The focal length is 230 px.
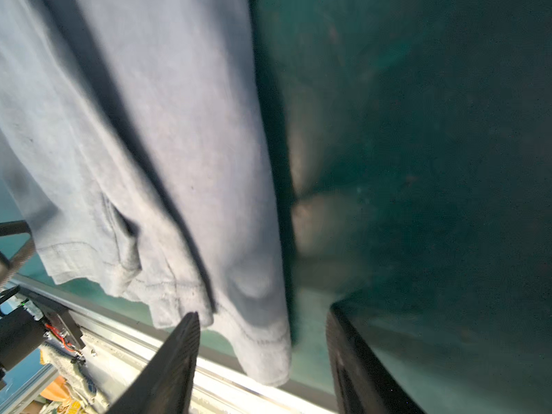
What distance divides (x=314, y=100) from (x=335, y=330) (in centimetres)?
7.5

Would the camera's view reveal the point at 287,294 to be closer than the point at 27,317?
Yes

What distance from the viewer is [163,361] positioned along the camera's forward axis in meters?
0.067

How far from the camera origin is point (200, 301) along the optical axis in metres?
0.111

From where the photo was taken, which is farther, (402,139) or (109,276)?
(109,276)

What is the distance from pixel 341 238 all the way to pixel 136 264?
4.13 inches

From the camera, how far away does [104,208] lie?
109 millimetres

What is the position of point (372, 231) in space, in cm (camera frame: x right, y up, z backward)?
(3.0, -0.7, -7.5)

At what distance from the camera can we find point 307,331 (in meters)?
0.109

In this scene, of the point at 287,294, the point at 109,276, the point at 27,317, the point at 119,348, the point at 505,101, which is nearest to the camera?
the point at 505,101

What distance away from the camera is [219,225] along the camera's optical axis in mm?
86

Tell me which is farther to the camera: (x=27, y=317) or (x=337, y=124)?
(x=27, y=317)

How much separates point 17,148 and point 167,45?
0.137 m

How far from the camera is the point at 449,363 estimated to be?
0.282 feet

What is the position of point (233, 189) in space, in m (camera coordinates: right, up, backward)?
(-0.014, 0.005, -0.075)

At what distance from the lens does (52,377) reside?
0.551 metres

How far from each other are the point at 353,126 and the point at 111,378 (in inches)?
17.24

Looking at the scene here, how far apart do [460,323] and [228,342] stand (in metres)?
0.112

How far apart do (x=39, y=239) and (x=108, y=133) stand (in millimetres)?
151

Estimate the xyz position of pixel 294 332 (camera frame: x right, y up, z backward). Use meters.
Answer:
(0.008, -0.055, -0.113)

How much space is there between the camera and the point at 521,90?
4.8 cm

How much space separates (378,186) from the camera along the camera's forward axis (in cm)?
6.8

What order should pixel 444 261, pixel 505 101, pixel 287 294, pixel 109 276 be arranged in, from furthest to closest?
pixel 109 276, pixel 287 294, pixel 444 261, pixel 505 101
